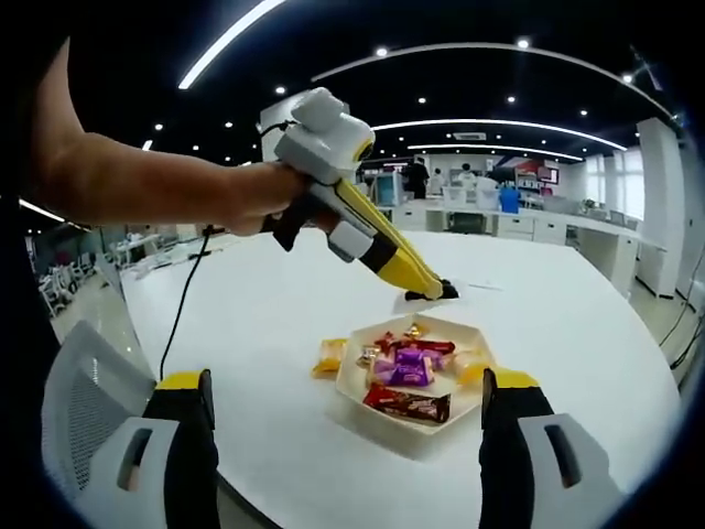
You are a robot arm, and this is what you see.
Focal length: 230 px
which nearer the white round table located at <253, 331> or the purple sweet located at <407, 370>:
purple sweet
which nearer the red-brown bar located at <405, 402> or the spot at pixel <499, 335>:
red-brown bar located at <405, 402>
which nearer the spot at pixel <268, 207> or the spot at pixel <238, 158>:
spot at pixel <268, 207>
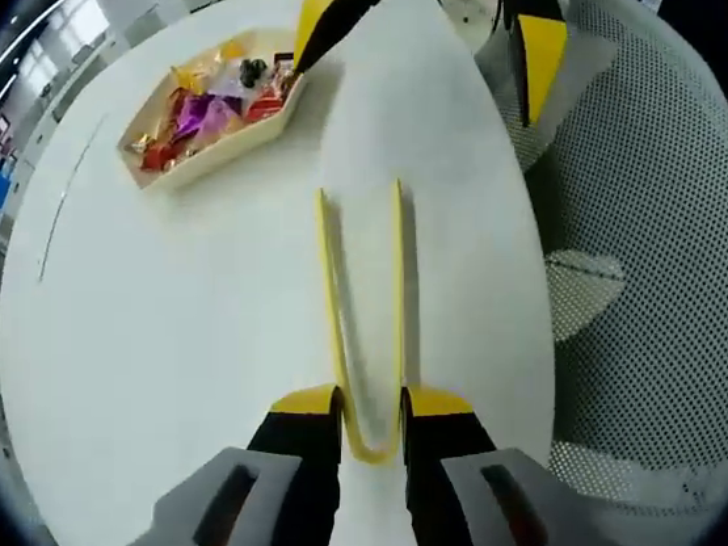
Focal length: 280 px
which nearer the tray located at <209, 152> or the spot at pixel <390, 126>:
tray located at <209, 152>
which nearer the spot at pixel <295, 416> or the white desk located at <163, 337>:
spot at pixel <295, 416>
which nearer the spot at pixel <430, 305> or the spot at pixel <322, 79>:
spot at pixel <430, 305>
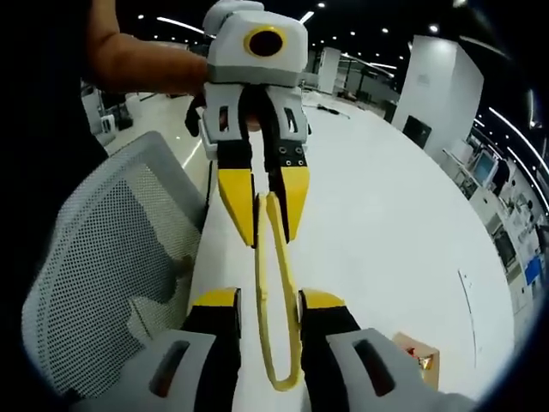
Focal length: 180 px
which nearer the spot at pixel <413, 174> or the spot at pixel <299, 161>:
spot at pixel <299, 161>
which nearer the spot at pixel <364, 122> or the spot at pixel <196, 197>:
spot at pixel <196, 197>
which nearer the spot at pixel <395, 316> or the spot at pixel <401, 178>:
spot at pixel <395, 316>
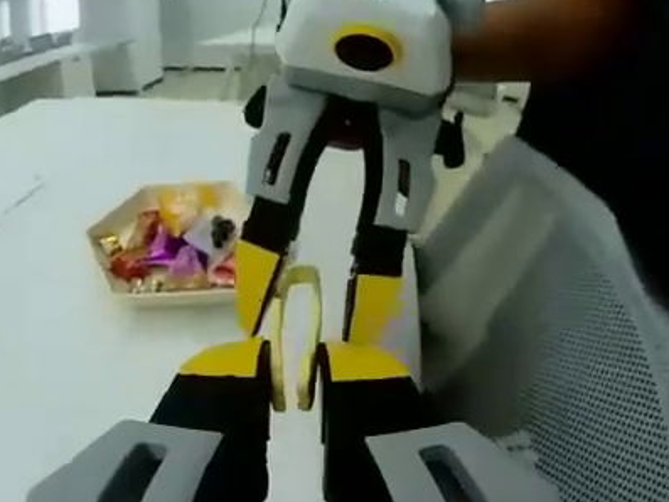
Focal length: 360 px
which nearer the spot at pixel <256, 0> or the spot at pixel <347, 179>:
spot at pixel <347, 179>
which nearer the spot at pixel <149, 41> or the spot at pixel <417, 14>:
spot at pixel <417, 14>
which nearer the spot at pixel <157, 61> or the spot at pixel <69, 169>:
spot at pixel <69, 169>
